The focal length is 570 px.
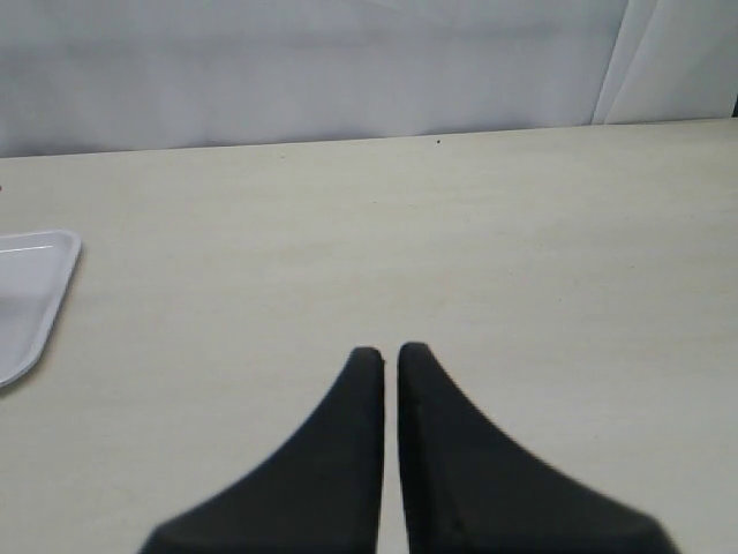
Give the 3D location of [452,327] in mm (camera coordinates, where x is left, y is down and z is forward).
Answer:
(-61, 53, 411)

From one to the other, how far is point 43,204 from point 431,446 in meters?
0.601

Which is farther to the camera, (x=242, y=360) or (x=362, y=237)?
(x=362, y=237)

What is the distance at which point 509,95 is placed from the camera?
0.684 meters

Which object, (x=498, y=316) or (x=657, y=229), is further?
(x=657, y=229)

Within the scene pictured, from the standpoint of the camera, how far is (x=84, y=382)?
372mm

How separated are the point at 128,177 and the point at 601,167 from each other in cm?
51.4

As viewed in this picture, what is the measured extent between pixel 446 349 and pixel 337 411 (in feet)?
1.027

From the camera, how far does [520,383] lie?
1.200ft

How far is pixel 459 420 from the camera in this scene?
0.275 ft

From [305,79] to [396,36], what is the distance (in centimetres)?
11.3

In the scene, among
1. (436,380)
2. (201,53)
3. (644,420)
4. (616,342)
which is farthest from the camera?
(201,53)

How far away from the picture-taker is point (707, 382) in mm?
364

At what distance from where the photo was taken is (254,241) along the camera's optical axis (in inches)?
20.05

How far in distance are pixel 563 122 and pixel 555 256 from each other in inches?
11.67

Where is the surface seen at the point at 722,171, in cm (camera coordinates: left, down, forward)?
(-37.6, -8.8, 60.9)

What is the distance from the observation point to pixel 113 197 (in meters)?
0.581

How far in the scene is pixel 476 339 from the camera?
0.400 metres

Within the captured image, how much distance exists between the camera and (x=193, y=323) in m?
0.419

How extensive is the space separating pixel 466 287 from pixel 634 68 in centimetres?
40.8

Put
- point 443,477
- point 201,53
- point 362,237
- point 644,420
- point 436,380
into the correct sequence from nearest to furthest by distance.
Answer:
1. point 443,477
2. point 436,380
3. point 644,420
4. point 362,237
5. point 201,53

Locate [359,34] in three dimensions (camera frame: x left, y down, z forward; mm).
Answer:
(9, -241, 627)

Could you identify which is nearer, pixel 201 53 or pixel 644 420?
pixel 644 420
